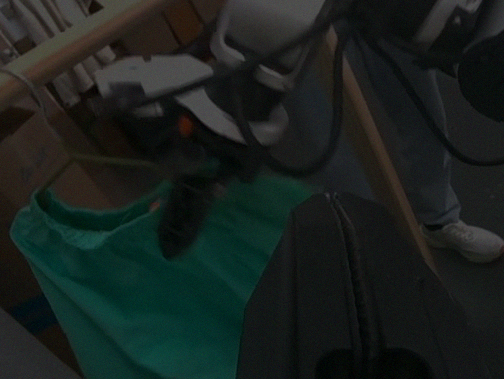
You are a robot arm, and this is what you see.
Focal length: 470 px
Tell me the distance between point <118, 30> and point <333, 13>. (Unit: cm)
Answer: 20.6 cm or so.
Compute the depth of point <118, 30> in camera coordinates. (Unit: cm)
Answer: Approximately 38.5 cm.
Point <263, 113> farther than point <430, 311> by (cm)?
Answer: About 21.7 cm.
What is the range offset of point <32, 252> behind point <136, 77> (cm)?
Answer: Depth difference is 9.8 cm.
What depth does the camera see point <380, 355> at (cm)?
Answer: About 6.1 cm.
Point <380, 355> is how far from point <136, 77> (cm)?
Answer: About 25.4 cm, straight-line.
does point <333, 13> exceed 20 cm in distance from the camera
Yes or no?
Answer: Yes.
